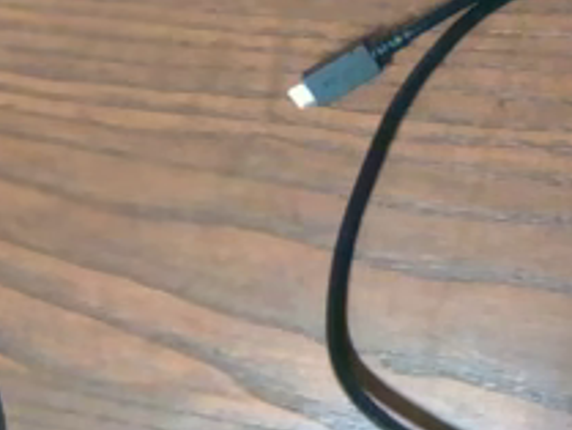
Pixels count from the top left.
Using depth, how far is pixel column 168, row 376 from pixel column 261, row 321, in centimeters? 3.4 cm
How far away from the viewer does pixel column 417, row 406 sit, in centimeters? 24.1 cm
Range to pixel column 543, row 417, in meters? 0.227 m
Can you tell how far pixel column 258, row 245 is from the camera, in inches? 10.3 in
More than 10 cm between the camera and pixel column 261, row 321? yes
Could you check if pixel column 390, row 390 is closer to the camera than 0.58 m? yes
